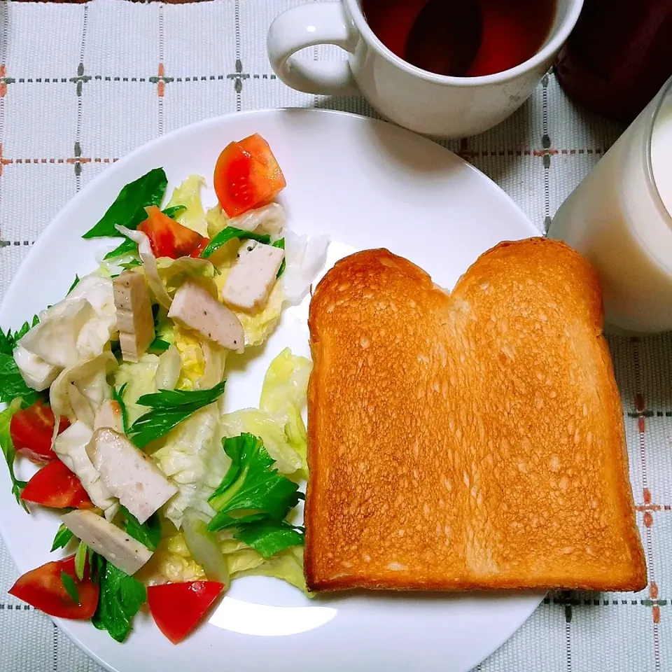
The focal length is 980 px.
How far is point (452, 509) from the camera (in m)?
0.372
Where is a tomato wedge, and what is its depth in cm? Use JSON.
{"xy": [54, 590], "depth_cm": 37.0}
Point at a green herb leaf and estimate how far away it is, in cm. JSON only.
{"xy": [169, 411], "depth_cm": 37.4}
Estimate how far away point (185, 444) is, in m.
0.378
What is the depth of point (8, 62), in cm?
42.4
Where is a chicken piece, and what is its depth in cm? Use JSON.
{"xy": [130, 474], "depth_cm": 36.6}
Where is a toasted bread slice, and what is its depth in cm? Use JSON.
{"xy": [467, 428], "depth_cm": 37.7}
